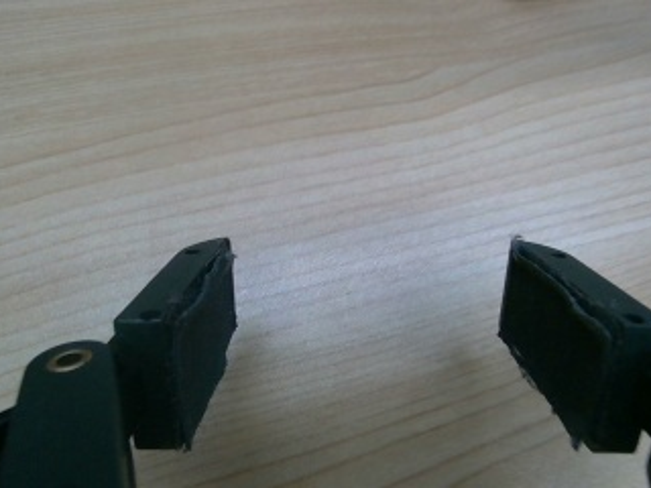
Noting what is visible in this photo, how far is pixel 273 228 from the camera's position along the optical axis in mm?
130

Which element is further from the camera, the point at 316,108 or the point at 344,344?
the point at 316,108

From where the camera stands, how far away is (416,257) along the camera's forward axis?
0.127 metres

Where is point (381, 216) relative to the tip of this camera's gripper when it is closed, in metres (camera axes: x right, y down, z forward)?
(0.007, -0.016, 0.020)

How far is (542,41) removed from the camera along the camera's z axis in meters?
0.172

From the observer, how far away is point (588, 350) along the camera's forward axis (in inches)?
2.75

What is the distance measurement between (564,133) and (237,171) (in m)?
0.111

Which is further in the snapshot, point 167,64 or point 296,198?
point 167,64

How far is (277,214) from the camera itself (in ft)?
0.434

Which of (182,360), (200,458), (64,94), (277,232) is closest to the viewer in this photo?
(182,360)

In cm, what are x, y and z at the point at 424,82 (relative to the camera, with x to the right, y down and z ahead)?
(3.6, -5.9, 15.9)

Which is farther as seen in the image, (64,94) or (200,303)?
(64,94)

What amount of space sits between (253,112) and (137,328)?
0.101 meters

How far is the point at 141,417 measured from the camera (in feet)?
0.232

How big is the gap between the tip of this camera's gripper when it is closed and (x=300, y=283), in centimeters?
2.0

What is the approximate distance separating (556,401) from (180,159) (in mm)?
121

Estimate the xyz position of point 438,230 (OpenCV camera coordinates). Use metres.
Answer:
(0.033, -0.004, 0.131)

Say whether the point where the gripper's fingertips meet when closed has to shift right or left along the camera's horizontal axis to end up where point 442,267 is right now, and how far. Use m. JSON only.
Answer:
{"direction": "right", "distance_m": 0.023}

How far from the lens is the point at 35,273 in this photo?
0.399 ft

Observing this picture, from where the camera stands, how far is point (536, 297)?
0.277 feet

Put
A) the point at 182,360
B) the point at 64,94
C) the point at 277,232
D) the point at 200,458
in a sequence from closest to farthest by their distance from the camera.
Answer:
the point at 182,360
the point at 200,458
the point at 277,232
the point at 64,94

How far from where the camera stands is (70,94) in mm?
152

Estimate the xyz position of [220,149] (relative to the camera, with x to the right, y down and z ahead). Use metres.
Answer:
(-0.034, -0.031, 0.143)

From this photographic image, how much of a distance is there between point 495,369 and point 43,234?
5.13 inches

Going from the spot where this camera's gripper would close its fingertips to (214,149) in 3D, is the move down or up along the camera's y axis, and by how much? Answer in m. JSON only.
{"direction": "up", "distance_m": 0.038}

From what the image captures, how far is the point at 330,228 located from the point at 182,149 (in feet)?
0.182

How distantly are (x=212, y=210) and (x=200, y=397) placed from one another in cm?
6.7
